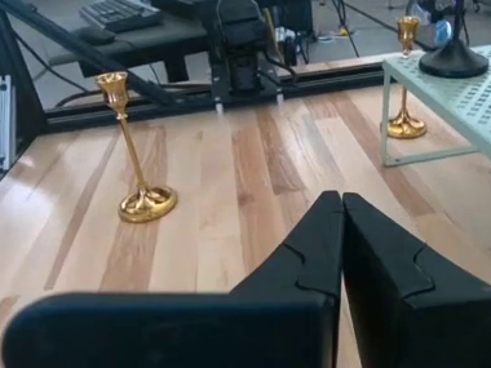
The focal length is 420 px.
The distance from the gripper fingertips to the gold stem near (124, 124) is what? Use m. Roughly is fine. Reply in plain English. The distance separating the gold stem near (124, 124) from the fingertips is 0.40 metres.
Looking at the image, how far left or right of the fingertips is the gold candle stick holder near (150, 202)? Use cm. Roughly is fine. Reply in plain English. With respect to the gripper tips, the lateral displacement of the gold candle stick holder near (150, 202) is 18 centimetres left.
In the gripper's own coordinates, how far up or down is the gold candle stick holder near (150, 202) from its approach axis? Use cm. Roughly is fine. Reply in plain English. For the arm to point straight at the gold candle stick holder near (150, 202), its up/down shift in the gripper's frame is 18 centimetres down.
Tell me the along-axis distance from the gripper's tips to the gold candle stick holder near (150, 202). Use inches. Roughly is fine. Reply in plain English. Along where the gripper points, the separation between its tips and the gold candle stick holder near (150, 202) is 13 inches.
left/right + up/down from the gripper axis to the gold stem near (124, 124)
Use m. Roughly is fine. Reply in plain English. Aligning the claw with the gold stem near (124, 124) in the end effector's frame takes 0.20 metres left and 0.09 metres down.
